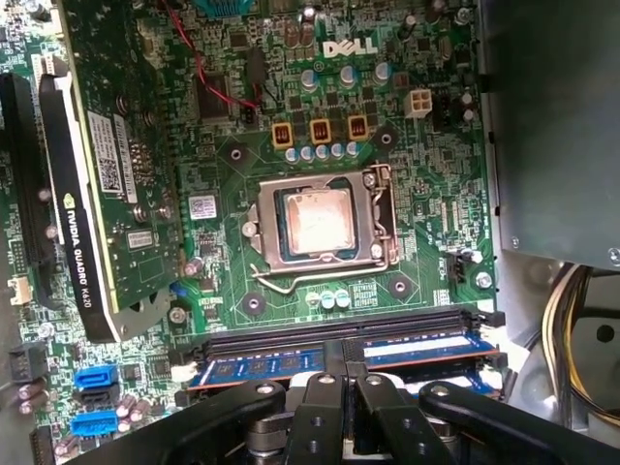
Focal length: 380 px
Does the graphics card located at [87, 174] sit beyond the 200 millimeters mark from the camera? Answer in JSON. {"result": false}
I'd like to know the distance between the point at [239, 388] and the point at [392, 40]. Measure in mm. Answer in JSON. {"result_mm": 173}
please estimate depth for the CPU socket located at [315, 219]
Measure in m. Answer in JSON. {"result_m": 0.188}
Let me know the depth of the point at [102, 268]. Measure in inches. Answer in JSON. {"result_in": 4.7}
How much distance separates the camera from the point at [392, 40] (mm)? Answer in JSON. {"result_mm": 189}
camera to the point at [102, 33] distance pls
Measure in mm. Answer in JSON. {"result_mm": 135}
